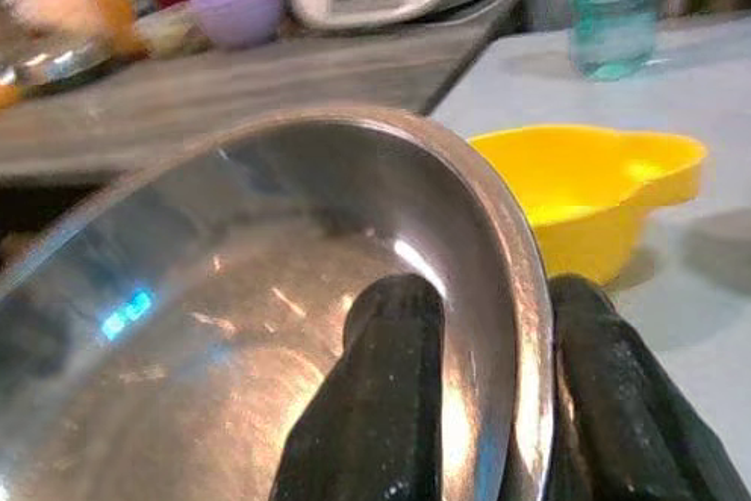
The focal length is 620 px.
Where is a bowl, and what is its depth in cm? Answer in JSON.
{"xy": [238, 14], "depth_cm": 85.7}
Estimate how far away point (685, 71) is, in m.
0.498
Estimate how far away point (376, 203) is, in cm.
15.1
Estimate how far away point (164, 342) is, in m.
0.179
